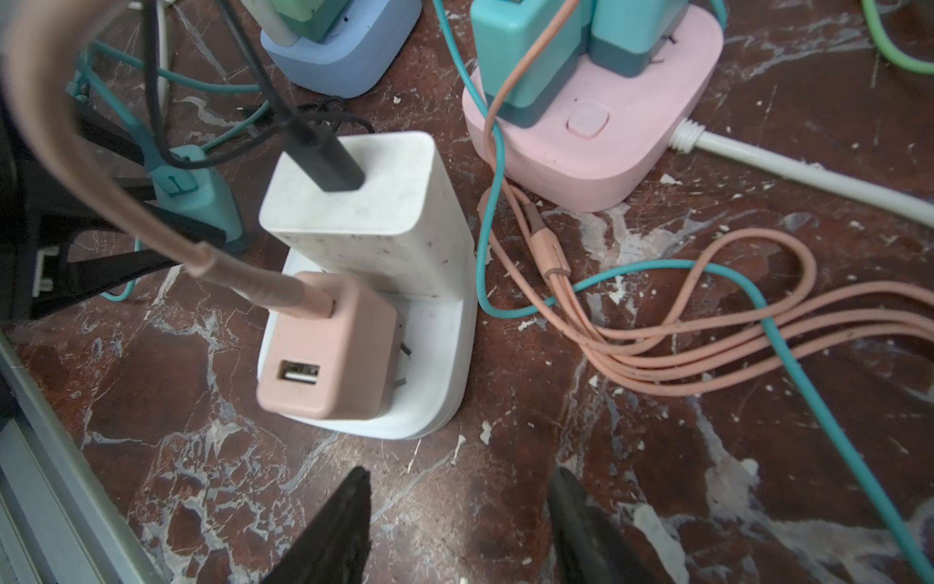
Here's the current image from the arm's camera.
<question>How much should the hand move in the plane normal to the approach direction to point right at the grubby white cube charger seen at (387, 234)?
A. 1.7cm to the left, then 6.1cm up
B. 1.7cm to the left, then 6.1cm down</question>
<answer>A</answer>
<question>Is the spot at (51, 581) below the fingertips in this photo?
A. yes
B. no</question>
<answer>A</answer>
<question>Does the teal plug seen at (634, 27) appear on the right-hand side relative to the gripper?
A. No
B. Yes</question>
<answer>B</answer>
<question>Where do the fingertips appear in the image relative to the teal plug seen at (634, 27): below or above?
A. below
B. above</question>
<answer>A</answer>
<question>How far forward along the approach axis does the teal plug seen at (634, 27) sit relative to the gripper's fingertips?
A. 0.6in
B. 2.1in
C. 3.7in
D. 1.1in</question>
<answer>C</answer>
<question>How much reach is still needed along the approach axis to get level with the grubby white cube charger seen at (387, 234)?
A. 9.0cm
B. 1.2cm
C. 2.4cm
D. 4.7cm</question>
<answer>C</answer>
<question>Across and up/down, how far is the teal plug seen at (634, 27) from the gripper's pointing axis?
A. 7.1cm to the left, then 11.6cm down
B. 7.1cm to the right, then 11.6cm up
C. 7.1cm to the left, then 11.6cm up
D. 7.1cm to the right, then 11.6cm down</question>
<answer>B</answer>
